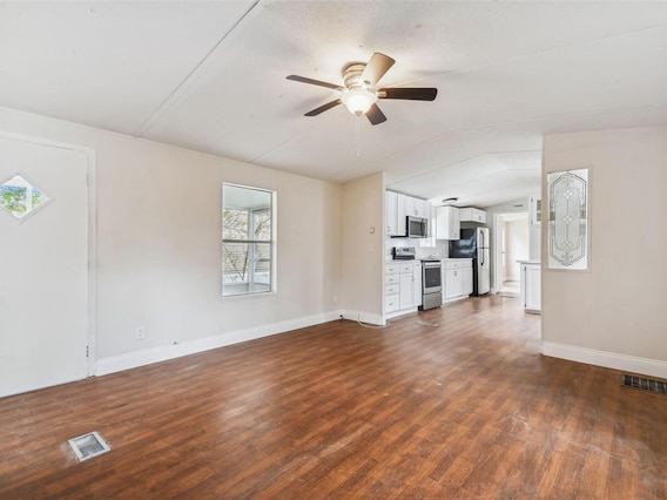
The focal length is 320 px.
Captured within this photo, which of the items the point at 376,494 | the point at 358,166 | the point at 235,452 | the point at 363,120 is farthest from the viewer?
the point at 358,166

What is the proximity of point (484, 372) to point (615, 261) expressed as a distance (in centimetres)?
181

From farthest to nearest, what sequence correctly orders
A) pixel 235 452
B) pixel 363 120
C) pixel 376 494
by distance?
pixel 363 120 → pixel 235 452 → pixel 376 494

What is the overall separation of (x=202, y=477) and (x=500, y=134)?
416cm

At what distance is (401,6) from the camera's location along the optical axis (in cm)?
180

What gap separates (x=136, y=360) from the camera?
11.1 ft

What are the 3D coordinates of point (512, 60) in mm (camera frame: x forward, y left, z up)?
(2266, -1263, 1334)

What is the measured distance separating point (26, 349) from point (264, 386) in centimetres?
204

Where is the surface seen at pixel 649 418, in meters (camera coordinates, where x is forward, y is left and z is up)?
(2.31, -2.29, -1.22)

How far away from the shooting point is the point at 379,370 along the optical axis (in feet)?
10.8

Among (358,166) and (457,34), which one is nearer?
(457,34)

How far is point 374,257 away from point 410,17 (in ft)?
11.9

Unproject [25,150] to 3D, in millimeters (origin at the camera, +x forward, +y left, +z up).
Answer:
(2824, 2636, 849)

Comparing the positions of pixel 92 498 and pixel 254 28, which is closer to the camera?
pixel 92 498

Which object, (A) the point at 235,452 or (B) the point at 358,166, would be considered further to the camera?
(B) the point at 358,166

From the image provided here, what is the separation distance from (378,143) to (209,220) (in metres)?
2.27

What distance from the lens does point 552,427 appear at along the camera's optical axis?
2195 millimetres

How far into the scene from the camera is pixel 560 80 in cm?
248

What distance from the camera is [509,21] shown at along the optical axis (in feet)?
6.14

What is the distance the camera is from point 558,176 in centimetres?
363

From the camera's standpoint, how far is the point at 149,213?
137 inches

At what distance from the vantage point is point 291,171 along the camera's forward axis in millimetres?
4866

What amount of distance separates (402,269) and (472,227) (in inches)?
145
